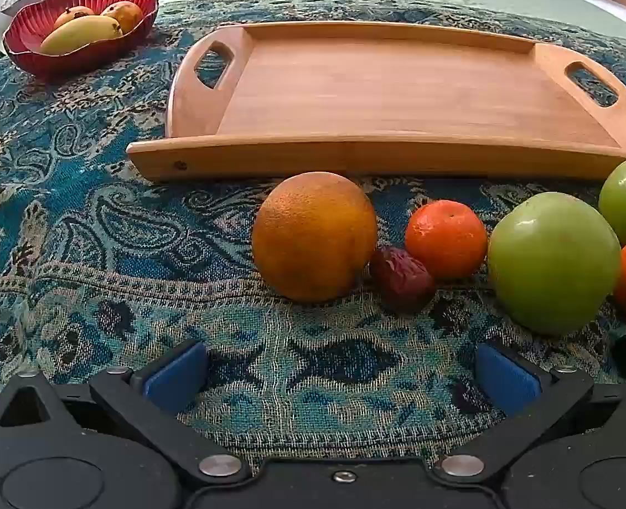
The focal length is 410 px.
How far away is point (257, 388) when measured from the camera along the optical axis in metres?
0.139

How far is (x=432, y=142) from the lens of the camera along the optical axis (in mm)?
205

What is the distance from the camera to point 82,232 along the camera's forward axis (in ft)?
0.619

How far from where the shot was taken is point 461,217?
161 mm

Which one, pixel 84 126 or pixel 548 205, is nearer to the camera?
pixel 548 205

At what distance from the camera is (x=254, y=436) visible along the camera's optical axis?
0.126m

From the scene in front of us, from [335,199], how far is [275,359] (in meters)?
0.062

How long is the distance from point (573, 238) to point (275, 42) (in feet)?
1.162

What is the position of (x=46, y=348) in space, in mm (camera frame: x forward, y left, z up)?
(142, 110, -39)

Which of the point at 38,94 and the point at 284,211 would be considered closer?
the point at 284,211

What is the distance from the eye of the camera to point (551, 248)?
0.131m

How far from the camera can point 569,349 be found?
14.4cm

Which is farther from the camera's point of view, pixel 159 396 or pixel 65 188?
pixel 65 188

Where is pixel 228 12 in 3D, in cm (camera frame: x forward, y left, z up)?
(53.0, 13.2, 35.6)

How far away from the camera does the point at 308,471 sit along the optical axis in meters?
0.060

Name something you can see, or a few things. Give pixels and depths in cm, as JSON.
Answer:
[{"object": "dark red date", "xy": [402, 279], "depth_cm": 15.4}, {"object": "wooden tray", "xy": [391, 91], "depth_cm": 29.2}, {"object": "red bowl", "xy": [81, 46], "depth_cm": 38.0}]

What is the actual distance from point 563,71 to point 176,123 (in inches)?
13.94
